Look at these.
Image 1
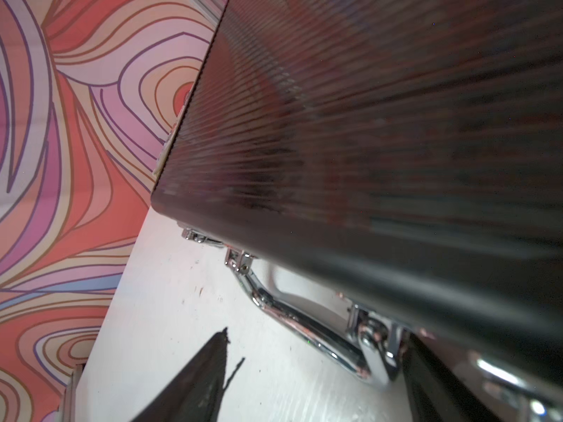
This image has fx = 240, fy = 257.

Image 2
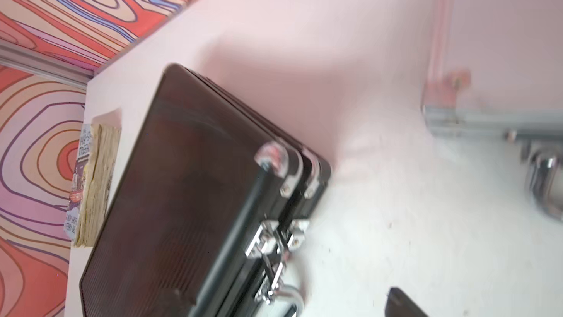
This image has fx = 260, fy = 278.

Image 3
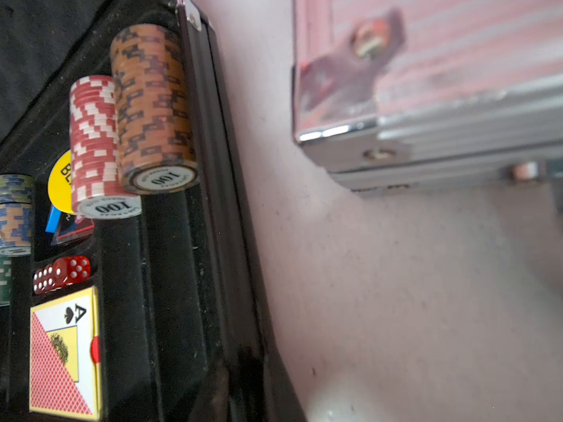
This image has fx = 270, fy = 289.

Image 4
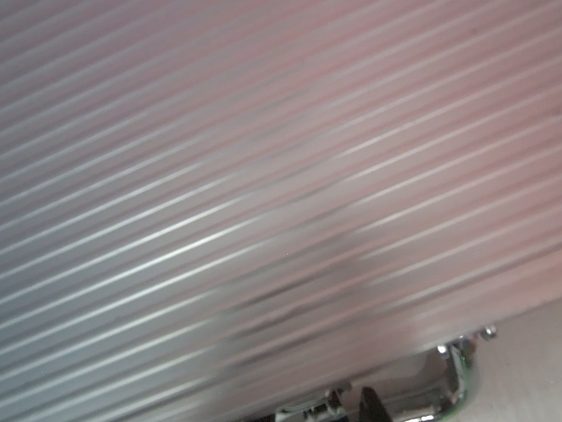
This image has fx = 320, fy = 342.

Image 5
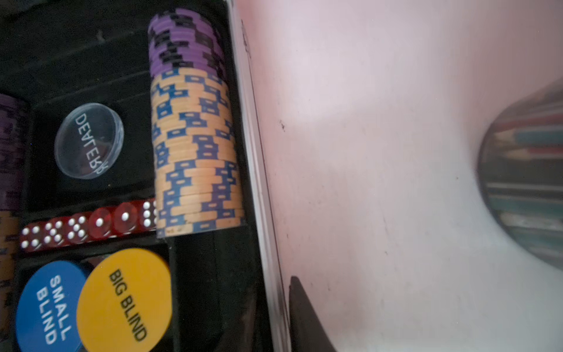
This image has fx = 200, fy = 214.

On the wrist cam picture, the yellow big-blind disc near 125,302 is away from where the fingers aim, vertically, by 1.0 cm down.
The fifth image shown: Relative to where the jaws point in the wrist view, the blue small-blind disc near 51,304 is 2.0 cm down.
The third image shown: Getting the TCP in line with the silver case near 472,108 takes 3.9 cm to the right and 8.2 cm up.
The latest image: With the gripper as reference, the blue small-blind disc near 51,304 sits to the left.
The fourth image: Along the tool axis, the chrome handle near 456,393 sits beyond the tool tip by 2.0 cm.
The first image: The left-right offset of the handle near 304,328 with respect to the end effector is 0.6 cm to the left.
